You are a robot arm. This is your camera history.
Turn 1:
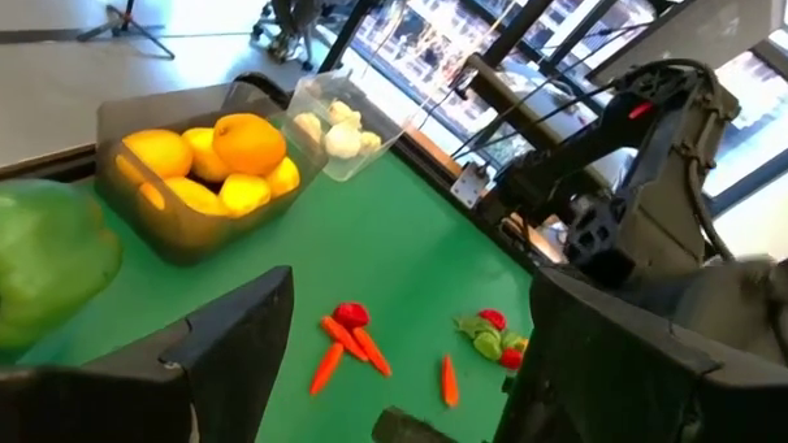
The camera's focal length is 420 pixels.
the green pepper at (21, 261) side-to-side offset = 0.165 metres left
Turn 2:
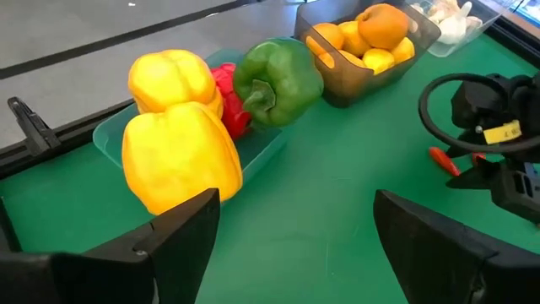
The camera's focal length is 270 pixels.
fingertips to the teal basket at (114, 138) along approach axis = 0.136 metres
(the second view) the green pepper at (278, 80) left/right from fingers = 0.005 metres left
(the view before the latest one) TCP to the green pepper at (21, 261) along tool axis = 0.067 metres
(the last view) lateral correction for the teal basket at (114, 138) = Left
